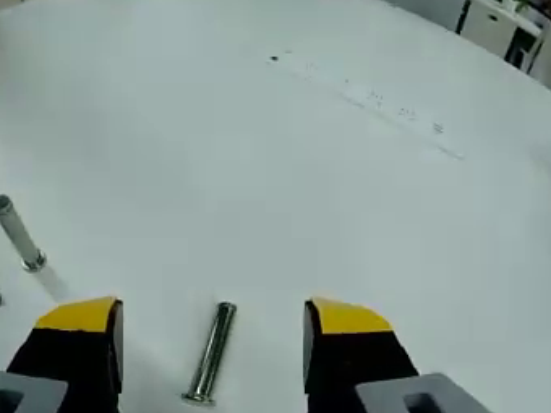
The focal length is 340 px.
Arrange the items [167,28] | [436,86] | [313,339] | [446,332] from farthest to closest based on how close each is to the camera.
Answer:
1. [436,86]
2. [167,28]
3. [446,332]
4. [313,339]

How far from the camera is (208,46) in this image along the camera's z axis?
1.295ft

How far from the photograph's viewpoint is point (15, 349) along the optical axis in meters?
0.13

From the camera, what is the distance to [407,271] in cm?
23.3

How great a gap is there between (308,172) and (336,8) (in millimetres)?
533

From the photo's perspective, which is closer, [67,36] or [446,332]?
[446,332]

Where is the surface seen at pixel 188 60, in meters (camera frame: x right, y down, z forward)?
(-0.096, -0.167, 0.360)

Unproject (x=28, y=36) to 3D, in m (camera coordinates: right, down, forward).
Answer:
(-0.339, -0.232, 0.343)

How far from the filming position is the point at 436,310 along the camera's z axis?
215 millimetres

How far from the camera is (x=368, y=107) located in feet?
1.21

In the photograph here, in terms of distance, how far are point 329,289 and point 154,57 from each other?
0.32 meters

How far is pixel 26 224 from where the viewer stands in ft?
0.60

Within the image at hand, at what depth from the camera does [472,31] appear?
194.2 cm

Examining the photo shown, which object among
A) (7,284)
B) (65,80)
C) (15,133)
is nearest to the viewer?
(7,284)

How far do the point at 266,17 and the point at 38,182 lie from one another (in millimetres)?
457

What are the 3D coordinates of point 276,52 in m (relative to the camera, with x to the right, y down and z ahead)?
(0.007, -0.198, 0.416)

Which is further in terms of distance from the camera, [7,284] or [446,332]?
[446,332]

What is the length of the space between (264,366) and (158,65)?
1.056ft

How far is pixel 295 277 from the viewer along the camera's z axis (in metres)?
0.21

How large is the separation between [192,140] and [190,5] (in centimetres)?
36.4

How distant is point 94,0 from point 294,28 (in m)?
0.35

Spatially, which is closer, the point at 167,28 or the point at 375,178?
the point at 375,178

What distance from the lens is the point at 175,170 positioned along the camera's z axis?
0.25 m
